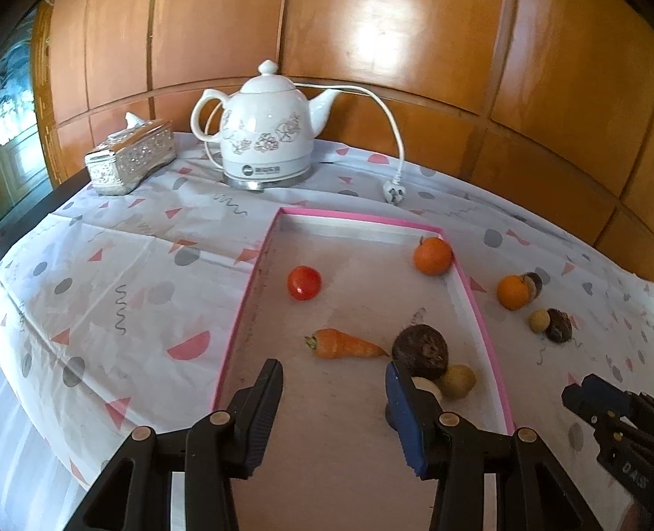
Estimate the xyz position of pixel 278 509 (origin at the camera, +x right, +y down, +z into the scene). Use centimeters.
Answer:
(-2.9, 13.9, 10.8)

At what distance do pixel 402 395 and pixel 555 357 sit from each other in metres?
0.265

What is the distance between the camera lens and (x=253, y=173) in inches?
14.83

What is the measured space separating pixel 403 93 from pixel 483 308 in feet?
1.270

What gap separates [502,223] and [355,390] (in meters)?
0.403

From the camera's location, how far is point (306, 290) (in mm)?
218

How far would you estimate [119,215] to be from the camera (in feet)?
1.096

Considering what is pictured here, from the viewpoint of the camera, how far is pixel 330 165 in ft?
1.565

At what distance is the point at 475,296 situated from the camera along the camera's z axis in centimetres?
26.3

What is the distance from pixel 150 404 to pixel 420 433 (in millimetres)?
180

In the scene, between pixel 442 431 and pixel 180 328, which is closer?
pixel 442 431

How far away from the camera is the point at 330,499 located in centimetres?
11.6

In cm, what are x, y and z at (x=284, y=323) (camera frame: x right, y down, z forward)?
(-3.4, 4.6, 21.1)

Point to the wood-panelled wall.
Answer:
(424, 64)

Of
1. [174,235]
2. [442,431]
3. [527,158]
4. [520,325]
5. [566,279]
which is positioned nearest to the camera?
[442,431]

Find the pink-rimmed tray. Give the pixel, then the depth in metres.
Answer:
(246,304), 0.196 metres

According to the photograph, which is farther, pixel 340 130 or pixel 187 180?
pixel 340 130

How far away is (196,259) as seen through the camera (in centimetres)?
26.3

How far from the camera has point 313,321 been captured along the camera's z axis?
0.215 metres

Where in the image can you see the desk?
(113,268)
